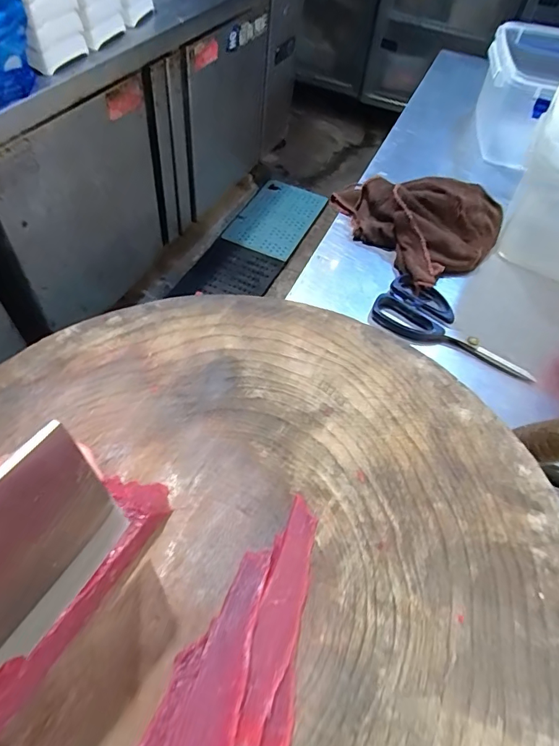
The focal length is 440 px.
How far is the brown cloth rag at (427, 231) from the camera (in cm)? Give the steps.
Edges: (334, 205), (501, 206)
True span across the view: about 21.5 cm
Apparent span = sqrt((501 - 334)^2 + (206 - 205)^2) = 167 px
Depth = focal length * true span / apparent span = 440 * 21.5 / 167 = 56.6 cm
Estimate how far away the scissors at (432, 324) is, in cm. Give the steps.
Edges: (370, 311), (534, 379)
True span across the view: about 19.4 cm
Apparent span = sqrt((534 - 370)^2 + (379 - 311)^2) = 178 px
Depth = focal length * true span / apparent span = 440 * 19.4 / 178 = 48.0 cm
